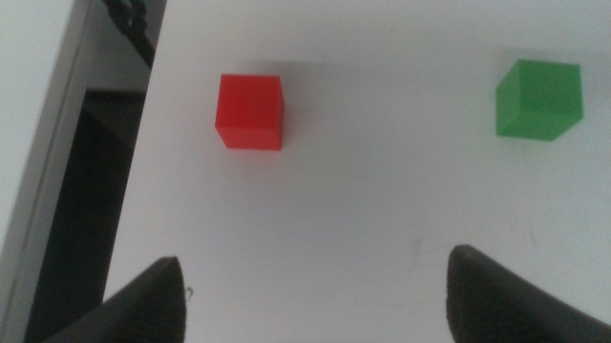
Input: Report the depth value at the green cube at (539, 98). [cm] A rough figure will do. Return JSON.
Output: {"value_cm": 34}
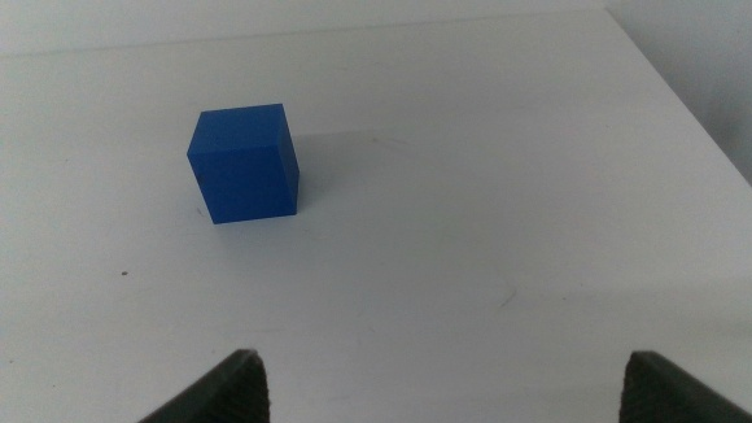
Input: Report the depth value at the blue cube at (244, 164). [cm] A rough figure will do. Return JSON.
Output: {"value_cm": 34}
